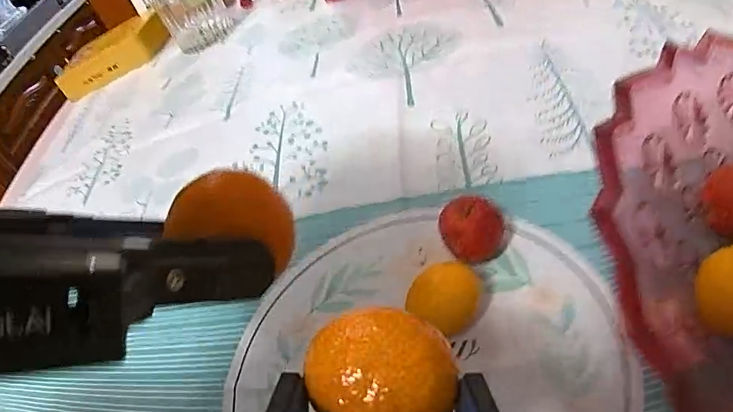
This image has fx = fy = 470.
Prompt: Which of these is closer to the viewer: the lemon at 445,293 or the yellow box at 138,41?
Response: lemon

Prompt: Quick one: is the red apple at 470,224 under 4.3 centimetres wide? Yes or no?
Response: Yes

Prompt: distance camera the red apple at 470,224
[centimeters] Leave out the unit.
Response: 22.1

